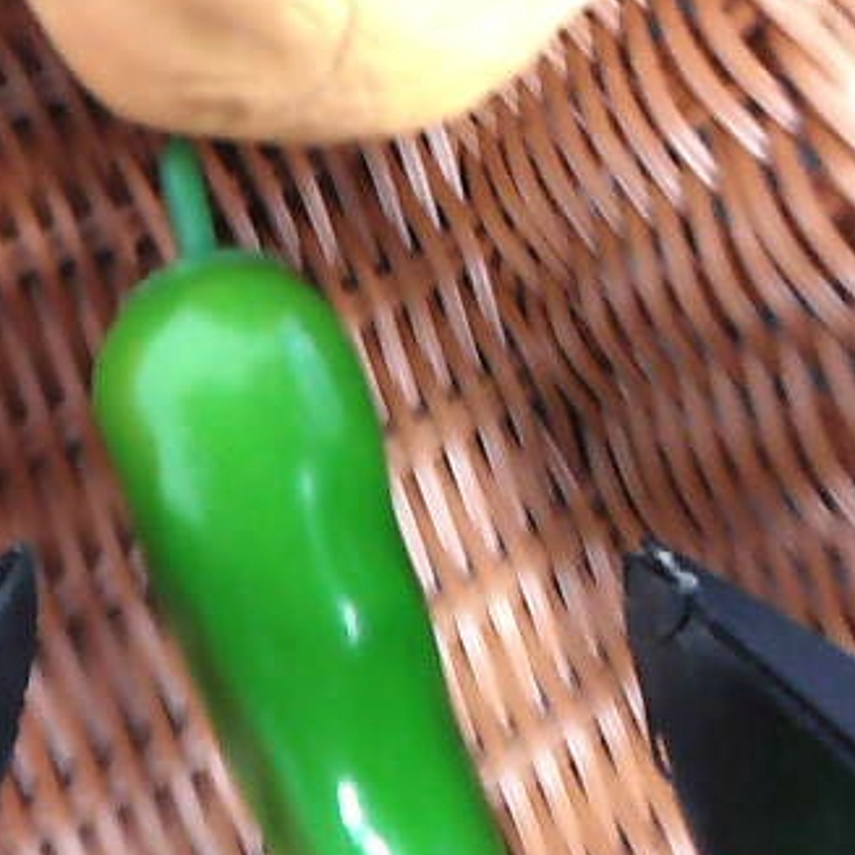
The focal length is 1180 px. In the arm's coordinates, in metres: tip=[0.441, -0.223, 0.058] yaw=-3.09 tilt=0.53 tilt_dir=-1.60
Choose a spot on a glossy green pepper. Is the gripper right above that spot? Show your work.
Glossy green pepper: pixel (278, 592)
Going straight down, the gripper lands at: (334, 583)
Offset right in the image ≈ -0.006 m
Offset up in the image ≈ -0.001 m
Image right, in the arm's axes = (cos(yaw), sin(yaw)) = (cos(-3.09), sin(-3.09)) = (-0.999, -0.052)
Image up, in the arm's axes = (-sin(yaw), cos(yaw)) = (0.052, -0.999)
Move = offset right × image right + offset up × image up = -0.006 × (-0.999, -0.052) + (-0.001) × (0.052, -0.999) = (0.006, 0.001) m
New position = tip + move = (0.441, -0.223) + (0.006, 0.001) = (0.447, -0.222) m
Length of the move = √(0.006² + 0.001²) = 0.006 m
Lined up (within 0.02 m)? 0.006 < 0.02, so yes
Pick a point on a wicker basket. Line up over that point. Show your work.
Wicker basket: pixel (709, 372)
Going straight down, the gripper lands at: (334, 583)
Offset right in the image ≈ 0.047 m
Offset up in the image ≈ 0.025 m
Image right, in the arm's axes = (cos(yaw), sin(yaw)) = (cos(-3.09), sin(-3.09)) = (-0.999, -0.052)
Image up, in the arm's axes = (-sin(yaw), cos(yaw)) = (0.052, -0.999)
Move = offset right × image right + offset up × image up = 0.047 × (-0.999, -0.052) + 0.025 × (0.052, -0.999) = (-0.046, -0.027) m
New position = tip + move = (0.441, -0.223) + (-0.046, -0.027) = (0.395, -0.250) m
Length of the move = √((-0.046)² + (-0.027)²) = 0.053 m
Lined up to begin with (within 0.02 m)? 0.053 ≥ 0.02, so no
